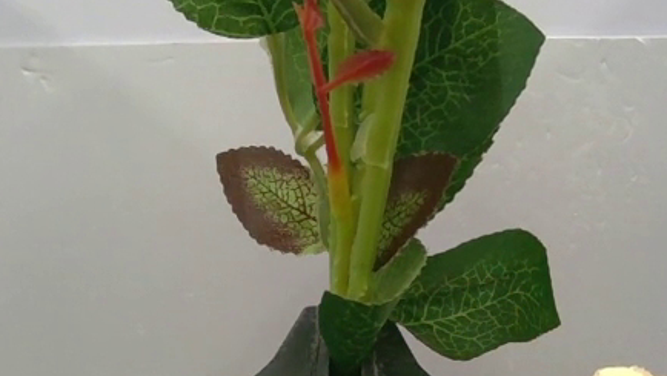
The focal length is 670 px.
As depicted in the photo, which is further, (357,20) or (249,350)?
(249,350)

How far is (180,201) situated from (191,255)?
0.06 metres

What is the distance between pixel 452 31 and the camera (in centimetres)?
10.7

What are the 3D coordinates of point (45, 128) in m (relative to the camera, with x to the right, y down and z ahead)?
(-0.273, -0.056, 0.646)

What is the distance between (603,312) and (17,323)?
1.985ft

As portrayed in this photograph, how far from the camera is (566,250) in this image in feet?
1.98

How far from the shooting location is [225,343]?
68.4 centimetres

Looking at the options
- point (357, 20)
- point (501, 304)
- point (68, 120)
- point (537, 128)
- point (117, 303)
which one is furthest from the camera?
point (117, 303)

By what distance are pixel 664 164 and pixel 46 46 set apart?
56.0cm

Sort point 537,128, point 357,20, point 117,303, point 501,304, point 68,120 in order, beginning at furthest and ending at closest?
point 117,303
point 68,120
point 537,128
point 501,304
point 357,20

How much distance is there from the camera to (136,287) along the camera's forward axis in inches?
26.82

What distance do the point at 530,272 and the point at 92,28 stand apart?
0.57 m

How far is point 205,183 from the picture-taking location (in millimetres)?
638

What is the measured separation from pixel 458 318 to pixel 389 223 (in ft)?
0.10

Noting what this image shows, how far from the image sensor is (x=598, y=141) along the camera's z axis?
0.57 metres

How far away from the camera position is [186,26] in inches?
23.66

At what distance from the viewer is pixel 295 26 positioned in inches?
4.39

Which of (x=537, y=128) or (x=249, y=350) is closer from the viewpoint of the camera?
(x=537, y=128)

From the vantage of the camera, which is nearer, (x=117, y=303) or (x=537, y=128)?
(x=537, y=128)

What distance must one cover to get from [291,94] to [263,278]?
1.815ft

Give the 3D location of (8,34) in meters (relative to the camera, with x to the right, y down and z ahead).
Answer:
(-0.295, -0.138, 0.627)

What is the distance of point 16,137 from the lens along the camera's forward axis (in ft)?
2.15

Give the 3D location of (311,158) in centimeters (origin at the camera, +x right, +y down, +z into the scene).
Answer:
(-0.4, -0.5, 11.7)
